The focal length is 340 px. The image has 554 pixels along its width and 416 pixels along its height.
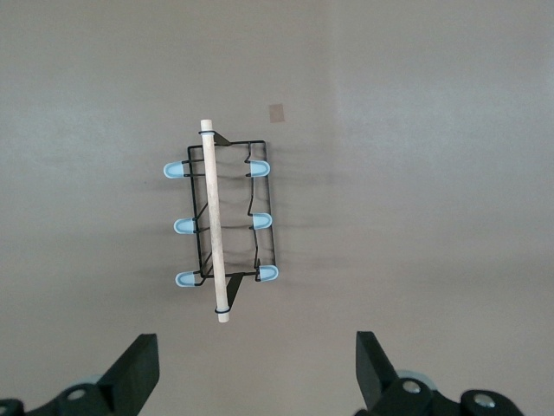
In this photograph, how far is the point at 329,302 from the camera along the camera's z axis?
601mm

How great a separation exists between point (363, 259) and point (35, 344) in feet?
2.014

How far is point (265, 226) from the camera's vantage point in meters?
0.435

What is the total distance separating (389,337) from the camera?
60.9 cm

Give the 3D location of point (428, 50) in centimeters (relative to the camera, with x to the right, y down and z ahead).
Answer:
(24.7, -26.7, 55.1)

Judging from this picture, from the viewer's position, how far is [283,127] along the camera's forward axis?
0.565 m

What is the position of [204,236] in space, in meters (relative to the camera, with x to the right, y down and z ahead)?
(-0.131, 0.043, 0.587)

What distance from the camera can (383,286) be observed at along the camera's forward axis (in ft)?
1.962

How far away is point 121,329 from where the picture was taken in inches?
23.81

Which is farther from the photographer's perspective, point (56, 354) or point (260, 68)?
point (56, 354)

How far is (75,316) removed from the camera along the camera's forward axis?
23.67 inches

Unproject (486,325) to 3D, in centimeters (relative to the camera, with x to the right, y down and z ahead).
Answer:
(37.8, 20.7, 60.7)

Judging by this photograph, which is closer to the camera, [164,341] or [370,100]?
[370,100]

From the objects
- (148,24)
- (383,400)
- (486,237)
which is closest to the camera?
(383,400)

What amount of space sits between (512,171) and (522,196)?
0.159 ft

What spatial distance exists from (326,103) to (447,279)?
377mm

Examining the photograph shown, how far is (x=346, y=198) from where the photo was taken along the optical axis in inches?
22.83

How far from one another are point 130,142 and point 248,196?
0.219m

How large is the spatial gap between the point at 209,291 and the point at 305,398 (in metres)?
0.269

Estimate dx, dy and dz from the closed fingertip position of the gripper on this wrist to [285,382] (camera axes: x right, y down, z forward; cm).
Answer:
(2.0, 25.4, 45.4)

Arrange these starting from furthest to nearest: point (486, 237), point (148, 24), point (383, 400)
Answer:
point (486, 237)
point (148, 24)
point (383, 400)

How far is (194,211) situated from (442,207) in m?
0.432

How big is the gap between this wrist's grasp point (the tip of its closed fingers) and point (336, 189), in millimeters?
439

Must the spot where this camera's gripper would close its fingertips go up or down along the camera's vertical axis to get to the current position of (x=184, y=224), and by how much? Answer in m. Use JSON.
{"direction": "up", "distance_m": 0.046}

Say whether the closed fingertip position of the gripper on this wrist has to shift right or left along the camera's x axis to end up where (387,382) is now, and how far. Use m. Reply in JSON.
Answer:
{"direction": "right", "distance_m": 0.047}

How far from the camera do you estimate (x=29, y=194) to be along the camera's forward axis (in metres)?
0.575

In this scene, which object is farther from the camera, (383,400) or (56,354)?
(56,354)
